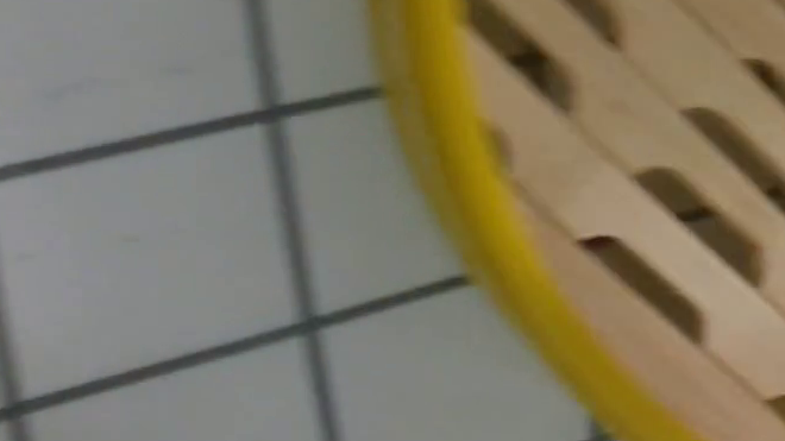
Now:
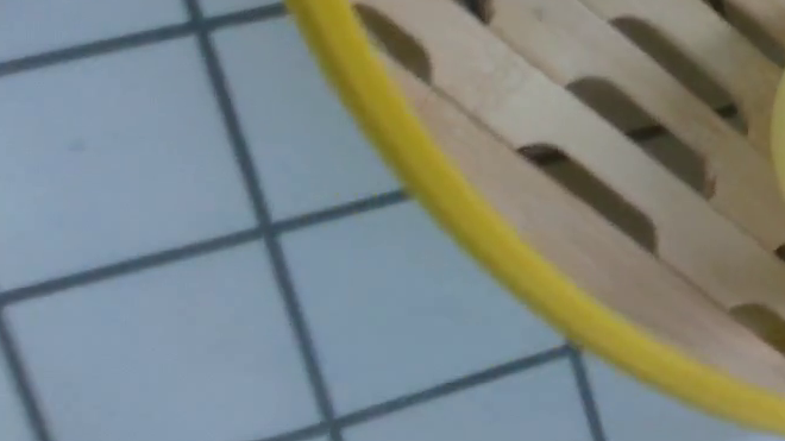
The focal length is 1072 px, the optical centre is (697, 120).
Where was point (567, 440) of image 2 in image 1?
out of view
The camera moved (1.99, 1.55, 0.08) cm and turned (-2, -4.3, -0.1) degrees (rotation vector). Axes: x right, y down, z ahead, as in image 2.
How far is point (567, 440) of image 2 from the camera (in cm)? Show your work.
In image 1: out of view, so can't triangulate
Depth ≈ 22.3 cm
